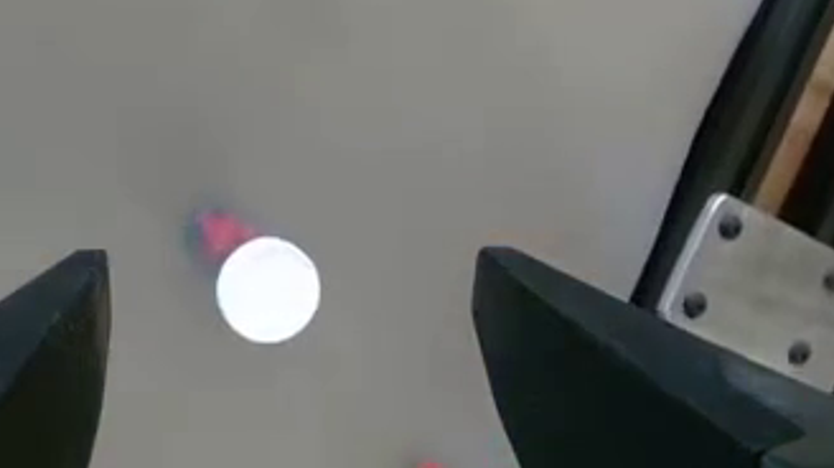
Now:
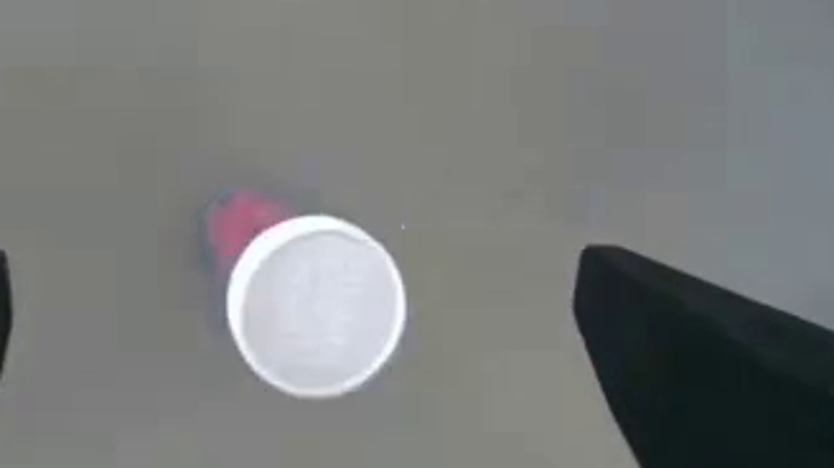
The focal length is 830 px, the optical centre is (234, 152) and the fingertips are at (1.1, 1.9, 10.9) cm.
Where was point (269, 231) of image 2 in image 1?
[247, 244]
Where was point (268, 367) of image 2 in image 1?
[236, 324]
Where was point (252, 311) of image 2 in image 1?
[230, 290]
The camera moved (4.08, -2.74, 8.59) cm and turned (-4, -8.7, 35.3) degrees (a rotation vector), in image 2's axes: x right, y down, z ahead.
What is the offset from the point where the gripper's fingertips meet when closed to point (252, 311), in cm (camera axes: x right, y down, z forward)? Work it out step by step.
In image 1: (230, 290)
Lens distortion: small
Without the rotation = (230, 290) rotated by (4, 8.7, -35.3) degrees = (413, 175)
Shift in x = 413 - 252 = 161 px
Pixels from centre = 413 - 234 = 179 px
Depth = (focal length * move right - pixels from centre * move ahead) / shift = (830 * 4.08 - 179 * 8.59) / 161 = (3386.4 - 1537.61) / 161 = 1848.79 / 161 = 11.5 cm
Right of the camera = (x - centre x) * depth / focal length = (252 - 234) * 11.5 / 830 = 0.2 cm
Down from the camera = (y - centre y) * depth / focal length = (311 - 152) * 11.5 / 830 = 2.2 cm
Offset = (right, down, depth) - fingertips = (0.2, 2.2, 11.5) - (1.1, 1.9, 10.9) = (-0.9, 0.3, 0.6) cm
Between the fingers? yes
